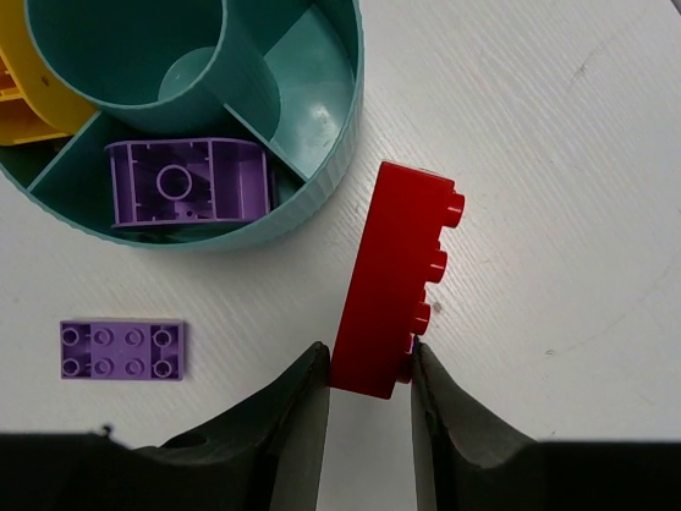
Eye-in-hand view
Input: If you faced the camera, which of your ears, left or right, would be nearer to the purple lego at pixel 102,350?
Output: Right
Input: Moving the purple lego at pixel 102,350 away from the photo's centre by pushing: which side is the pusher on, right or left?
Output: Right
